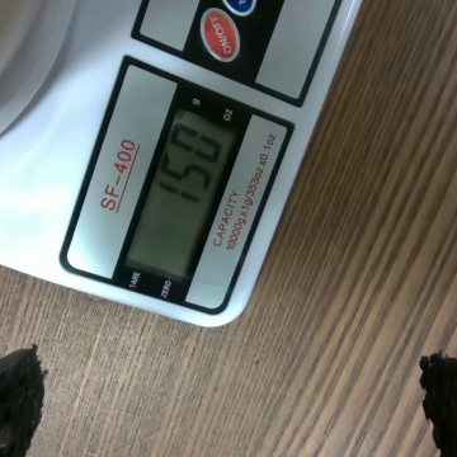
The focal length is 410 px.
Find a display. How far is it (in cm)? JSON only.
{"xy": [179, 207], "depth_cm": 13.1}
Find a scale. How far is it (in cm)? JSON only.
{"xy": [119, 196], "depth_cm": 12.7}
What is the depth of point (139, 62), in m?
0.121
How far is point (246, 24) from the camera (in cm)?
12.4
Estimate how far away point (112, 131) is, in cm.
12.3
